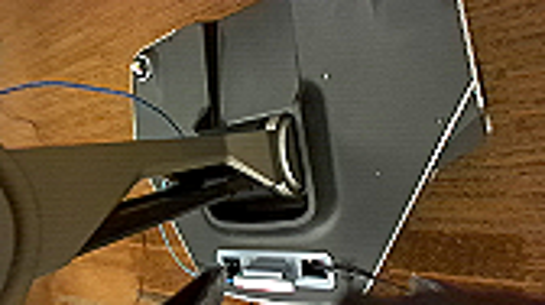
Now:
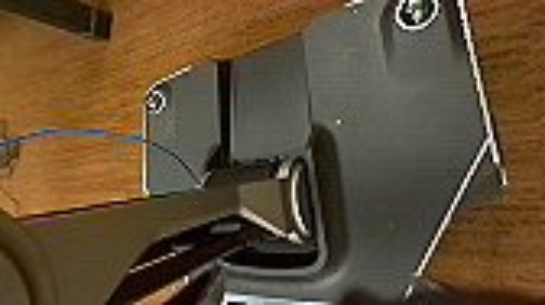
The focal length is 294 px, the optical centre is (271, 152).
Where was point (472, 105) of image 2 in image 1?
[458, 52]
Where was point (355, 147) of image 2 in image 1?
[342, 100]
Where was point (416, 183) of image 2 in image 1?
[402, 132]
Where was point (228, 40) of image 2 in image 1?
[213, 1]
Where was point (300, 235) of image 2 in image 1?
[289, 187]
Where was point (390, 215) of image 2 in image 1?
[377, 165]
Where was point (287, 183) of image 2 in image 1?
[274, 135]
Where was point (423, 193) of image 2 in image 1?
[408, 141]
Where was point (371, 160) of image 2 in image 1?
[358, 112]
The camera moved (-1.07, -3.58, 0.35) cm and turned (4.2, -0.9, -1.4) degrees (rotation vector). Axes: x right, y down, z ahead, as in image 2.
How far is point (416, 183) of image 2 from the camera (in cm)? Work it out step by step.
Match in image 1: (402, 132)
Lens distortion: small
With the camera's turn undone = (402, 132) rotated by (-4.2, 0.9, 1.4) degrees = (408, 157)
Shift in y = 157 - 183 = -26 px
Pixels from centre = 157 - 152 = 5 px
Depth = (focal length * move down - pixels from centre * move ahead) / shift = (294 * (-3.58) - 5 * 0.35) / (-26) = (-1052.52 - 1.75) / (-26) = -1054.27 / (-26) = 40.5 cm
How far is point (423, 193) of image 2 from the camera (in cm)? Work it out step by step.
Match in image 1: (408, 141)
Lens distortion: small
With the camera's turn undone = (408, 141) rotated by (-4.2, 0.9, 1.4) degrees = (414, 166)
Shift in y = 166 - 193 = -27 px
Pixels from centre = 166 - 152 = 14 px
Depth = (focal length * move down - pixels from centre * move ahead) / shift = (294 * (-3.58) - 14 * 0.35) / (-27) = (-1052.52 - 4.9) / (-27) = -1057.42 / (-27) = 39.2 cm
